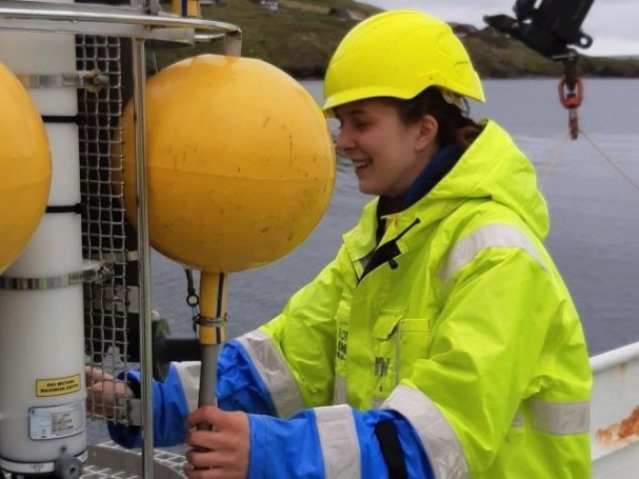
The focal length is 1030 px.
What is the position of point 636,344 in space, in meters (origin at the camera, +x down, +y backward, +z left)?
(0.51, -5.00, -1.53)

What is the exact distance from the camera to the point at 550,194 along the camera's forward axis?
25.3m

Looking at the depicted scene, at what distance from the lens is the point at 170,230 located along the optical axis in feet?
5.97

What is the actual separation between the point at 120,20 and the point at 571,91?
256cm

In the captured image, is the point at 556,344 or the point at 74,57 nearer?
the point at 74,57

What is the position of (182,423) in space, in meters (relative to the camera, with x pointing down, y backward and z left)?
(0.45, -2.51, 0.33)

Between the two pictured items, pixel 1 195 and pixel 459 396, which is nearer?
pixel 1 195

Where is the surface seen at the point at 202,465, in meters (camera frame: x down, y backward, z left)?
(0.43, -1.96, 0.22)

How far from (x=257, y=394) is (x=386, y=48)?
0.97 meters

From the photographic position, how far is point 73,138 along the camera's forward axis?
1763 millimetres

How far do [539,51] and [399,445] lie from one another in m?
1.69

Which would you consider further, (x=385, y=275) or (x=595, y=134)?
(x=595, y=134)

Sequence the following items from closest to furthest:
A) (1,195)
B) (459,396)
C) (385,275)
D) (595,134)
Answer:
1. (1,195)
2. (459,396)
3. (385,275)
4. (595,134)

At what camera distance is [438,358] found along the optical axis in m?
2.13

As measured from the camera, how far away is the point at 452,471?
2.09m

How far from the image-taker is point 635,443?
501cm

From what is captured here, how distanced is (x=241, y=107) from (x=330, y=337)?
1188mm

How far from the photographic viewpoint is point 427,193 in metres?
2.44

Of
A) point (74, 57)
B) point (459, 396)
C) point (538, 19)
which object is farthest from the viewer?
point (538, 19)

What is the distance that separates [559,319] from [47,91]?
123cm

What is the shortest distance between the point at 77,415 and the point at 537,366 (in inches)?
41.2

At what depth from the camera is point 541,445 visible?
2402 millimetres

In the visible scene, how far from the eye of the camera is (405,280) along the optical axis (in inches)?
96.0
